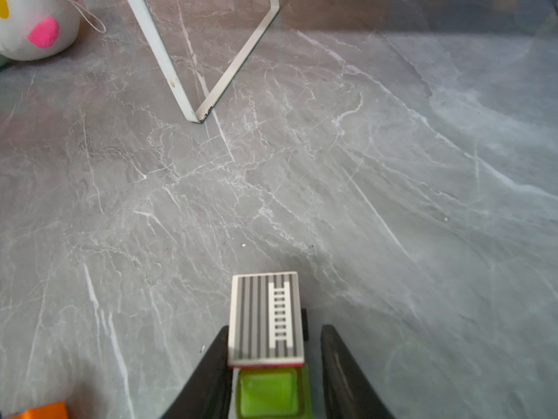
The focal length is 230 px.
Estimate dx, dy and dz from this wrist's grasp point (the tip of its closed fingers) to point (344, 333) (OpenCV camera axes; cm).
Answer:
(3.1, 0.6, 1.5)

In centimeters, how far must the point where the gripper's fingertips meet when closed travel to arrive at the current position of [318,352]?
2.6

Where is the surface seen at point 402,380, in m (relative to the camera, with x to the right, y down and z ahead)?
(0.052, 0.067, 0.101)

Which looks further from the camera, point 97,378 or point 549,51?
point 549,51

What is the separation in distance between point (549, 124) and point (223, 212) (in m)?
0.220

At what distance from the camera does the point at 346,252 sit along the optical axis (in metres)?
0.130

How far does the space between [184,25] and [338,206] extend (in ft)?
1.061

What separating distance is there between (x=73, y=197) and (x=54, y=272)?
2.24 inches

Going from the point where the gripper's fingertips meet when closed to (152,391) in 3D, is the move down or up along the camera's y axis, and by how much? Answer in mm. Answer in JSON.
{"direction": "down", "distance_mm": 30}

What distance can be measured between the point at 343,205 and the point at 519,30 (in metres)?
0.233

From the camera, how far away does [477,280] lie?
4.53 inches

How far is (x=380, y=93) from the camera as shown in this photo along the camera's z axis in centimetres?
18.9

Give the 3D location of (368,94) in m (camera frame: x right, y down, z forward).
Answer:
(0.073, -0.088, 0.191)

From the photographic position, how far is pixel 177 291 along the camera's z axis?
5.22 inches

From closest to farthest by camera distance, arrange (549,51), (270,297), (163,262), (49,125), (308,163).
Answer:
(270,297), (163,262), (308,163), (549,51), (49,125)

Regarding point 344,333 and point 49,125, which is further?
point 49,125

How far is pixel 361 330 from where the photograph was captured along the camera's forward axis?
0.111 meters

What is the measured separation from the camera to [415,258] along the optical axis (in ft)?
0.406

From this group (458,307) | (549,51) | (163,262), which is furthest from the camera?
(549,51)

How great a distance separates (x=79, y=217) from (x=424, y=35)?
32.8cm

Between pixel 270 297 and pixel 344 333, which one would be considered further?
pixel 344 333

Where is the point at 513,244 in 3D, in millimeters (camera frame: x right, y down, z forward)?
(120, 16, 120)

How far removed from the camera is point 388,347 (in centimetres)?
10.7

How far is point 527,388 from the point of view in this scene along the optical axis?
0.310 ft

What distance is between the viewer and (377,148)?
0.163 meters

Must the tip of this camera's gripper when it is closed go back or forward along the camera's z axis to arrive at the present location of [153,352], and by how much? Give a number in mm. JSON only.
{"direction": "forward", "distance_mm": 23}

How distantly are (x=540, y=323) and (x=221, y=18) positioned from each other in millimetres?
390
